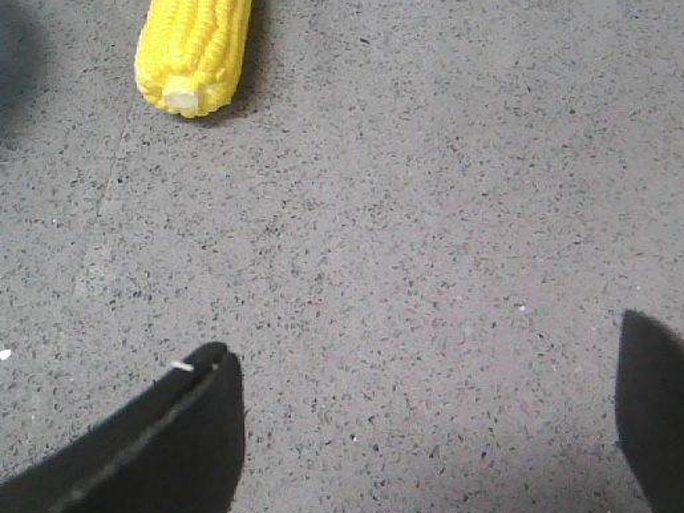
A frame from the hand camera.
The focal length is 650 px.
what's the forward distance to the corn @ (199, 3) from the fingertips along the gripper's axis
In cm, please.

24.9 cm

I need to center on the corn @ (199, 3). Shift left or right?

left

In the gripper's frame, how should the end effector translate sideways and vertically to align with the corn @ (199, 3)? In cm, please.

left by 11.6 cm and up by 5.0 cm

